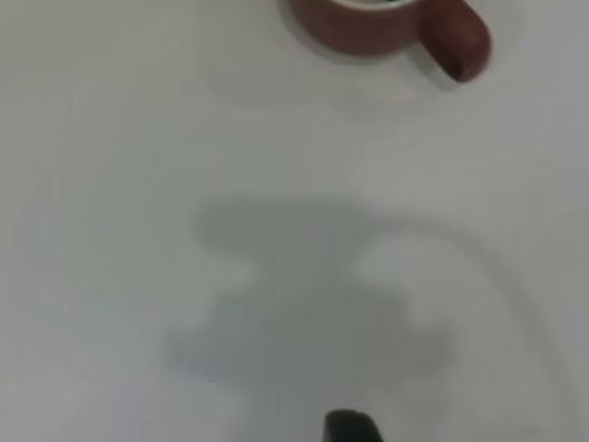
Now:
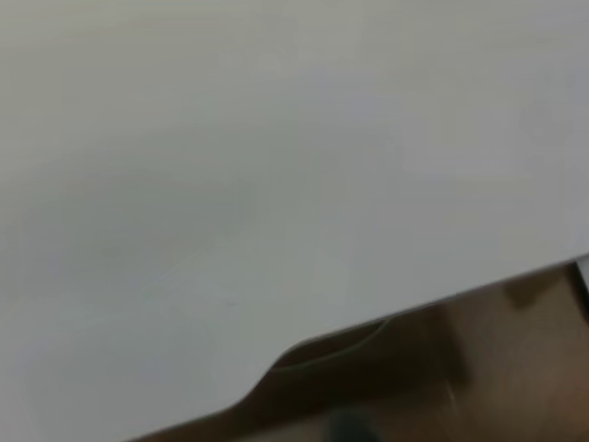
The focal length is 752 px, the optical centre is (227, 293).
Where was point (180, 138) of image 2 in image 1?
[425, 257]
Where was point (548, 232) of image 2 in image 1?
out of view
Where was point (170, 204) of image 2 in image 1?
[431, 336]
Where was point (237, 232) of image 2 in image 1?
[513, 351]
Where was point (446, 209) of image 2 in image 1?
out of view
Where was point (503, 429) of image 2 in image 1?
out of view
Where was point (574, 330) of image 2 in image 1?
out of view
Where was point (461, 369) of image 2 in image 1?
out of view
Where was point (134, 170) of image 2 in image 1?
[382, 305]
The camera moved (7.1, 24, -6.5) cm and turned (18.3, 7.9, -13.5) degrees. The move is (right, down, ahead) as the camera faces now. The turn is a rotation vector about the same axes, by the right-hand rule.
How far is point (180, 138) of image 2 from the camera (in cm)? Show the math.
Same point in image 1: (425, 257)
Lens distortion: small
Without the rotation = (425, 257) rotated by (-18.3, -7.9, 13.5) degrees = (298, 535)
Parallax in y = 535 - 138 = 397 px
Pixels from centre = 535 - 293 = 242 px
Depth = (focal length × move down - pixels from centre × move ahead) / parallax = (752 × 24 - 242 × (-6.5)) / 397 = (18048 - (-1573)) / 397 = 19621 / 397 = 49.4 cm
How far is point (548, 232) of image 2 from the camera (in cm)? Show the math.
Same point in image 1: out of view, so can't triangulate
Estimated depth ≈ 48.5 cm
